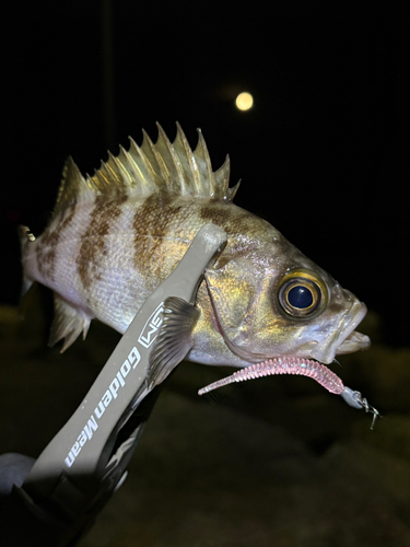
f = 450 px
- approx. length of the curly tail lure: 2.4 inches.
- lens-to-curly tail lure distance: 5.9 inches.
